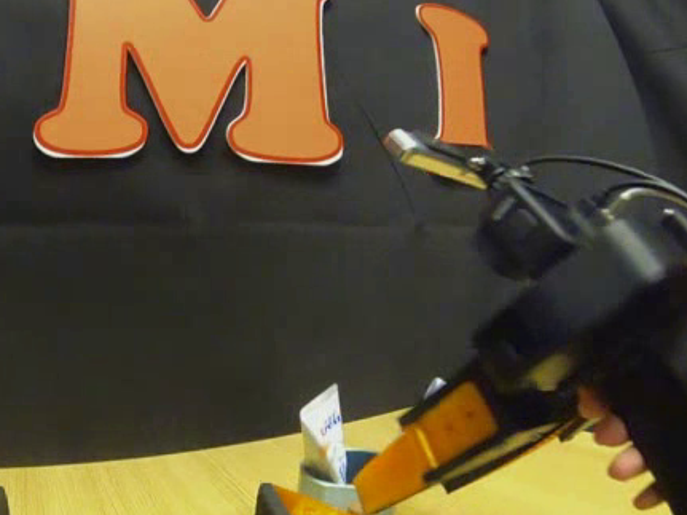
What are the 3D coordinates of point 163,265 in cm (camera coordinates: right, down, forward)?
(-19.9, 1.0, 53.9)

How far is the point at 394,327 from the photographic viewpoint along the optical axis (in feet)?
2.480

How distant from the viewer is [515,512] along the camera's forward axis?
47.9 cm

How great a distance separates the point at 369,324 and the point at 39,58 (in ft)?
1.880

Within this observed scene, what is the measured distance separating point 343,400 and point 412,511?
25.6 centimetres

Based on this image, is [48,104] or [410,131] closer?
[48,104]

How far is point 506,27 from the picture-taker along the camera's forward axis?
89.9 cm

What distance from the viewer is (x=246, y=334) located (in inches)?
24.01

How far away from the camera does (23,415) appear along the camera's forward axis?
45.6 centimetres

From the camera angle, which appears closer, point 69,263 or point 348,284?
point 69,263

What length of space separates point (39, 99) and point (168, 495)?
508 mm

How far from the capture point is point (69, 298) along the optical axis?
0.478 metres

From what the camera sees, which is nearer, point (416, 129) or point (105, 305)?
point (105, 305)

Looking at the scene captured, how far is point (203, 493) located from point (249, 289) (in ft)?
0.906

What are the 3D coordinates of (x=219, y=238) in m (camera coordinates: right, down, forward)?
(-0.143, -0.025, 0.576)

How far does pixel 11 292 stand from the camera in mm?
440

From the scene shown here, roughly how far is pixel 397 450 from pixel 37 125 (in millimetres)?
476

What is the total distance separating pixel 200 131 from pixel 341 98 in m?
0.215

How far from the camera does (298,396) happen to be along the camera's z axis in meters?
0.669

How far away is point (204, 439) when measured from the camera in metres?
0.595

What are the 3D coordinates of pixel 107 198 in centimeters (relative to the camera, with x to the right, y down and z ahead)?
(-24.6, -7.4, 49.4)
